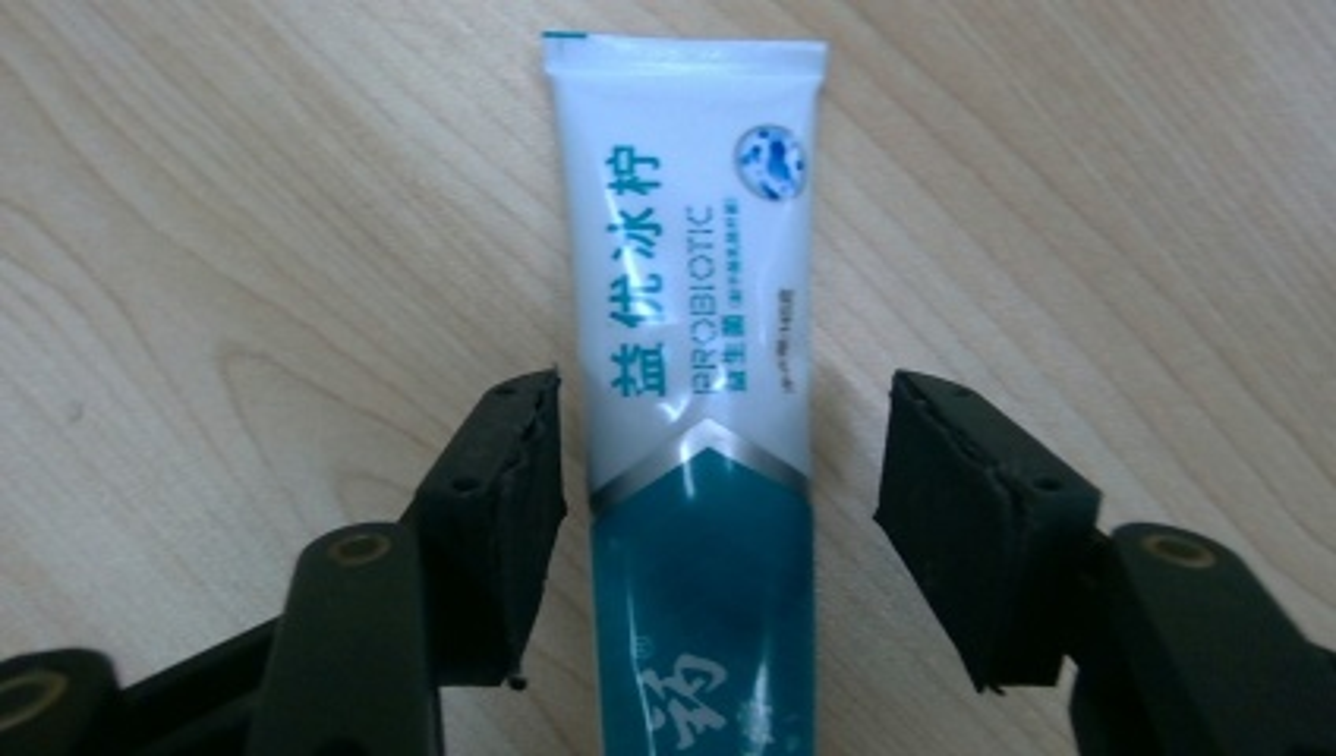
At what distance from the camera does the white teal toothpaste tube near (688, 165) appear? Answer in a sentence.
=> Seen from the camera, the white teal toothpaste tube near (688, 165) lies at a depth of 0.105 m.
